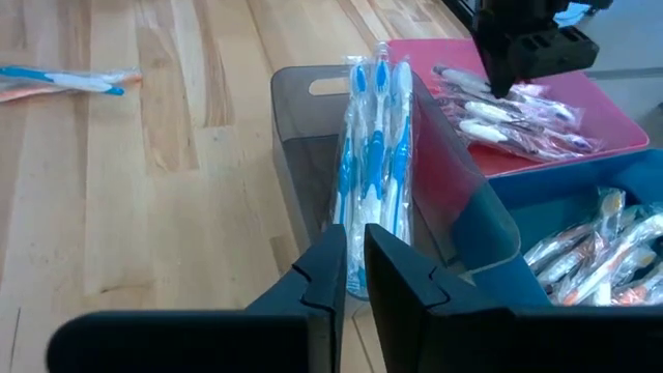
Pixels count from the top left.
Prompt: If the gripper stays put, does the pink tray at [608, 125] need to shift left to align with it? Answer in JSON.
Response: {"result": true}

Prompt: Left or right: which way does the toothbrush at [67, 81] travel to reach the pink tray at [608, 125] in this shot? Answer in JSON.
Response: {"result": "right"}

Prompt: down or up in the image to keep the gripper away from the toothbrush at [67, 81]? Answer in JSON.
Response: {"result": "down"}

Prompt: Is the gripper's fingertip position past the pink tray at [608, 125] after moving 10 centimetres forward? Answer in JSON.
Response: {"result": false}

